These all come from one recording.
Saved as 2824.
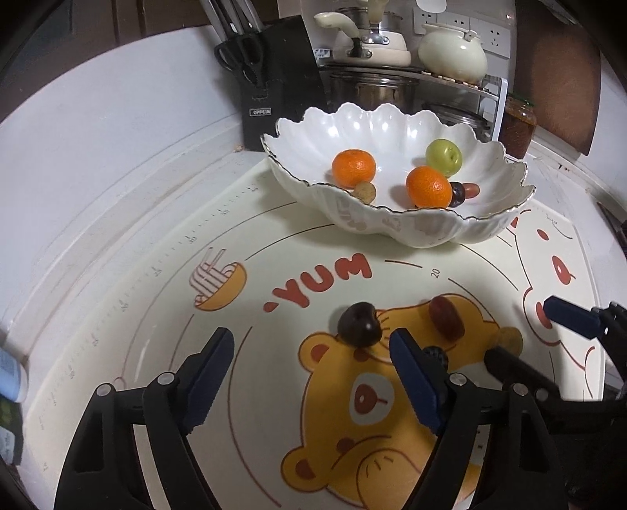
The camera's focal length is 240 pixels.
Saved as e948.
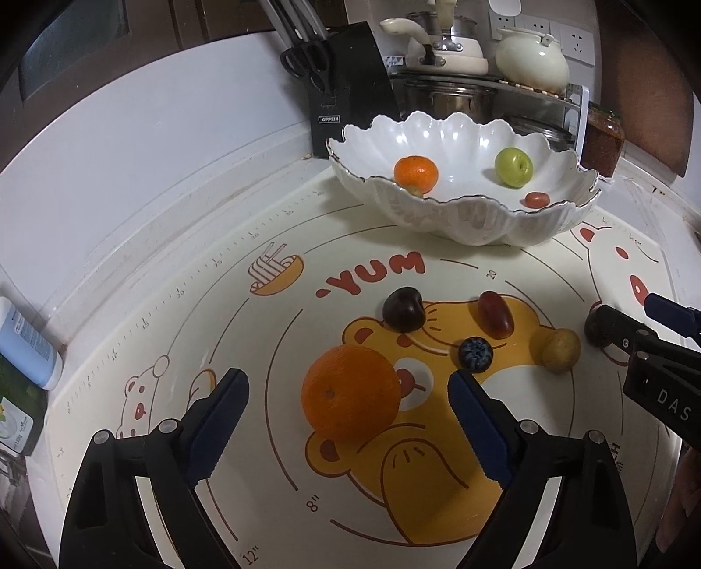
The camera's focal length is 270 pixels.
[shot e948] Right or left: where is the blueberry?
right

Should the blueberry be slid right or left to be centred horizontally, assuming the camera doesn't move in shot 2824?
left

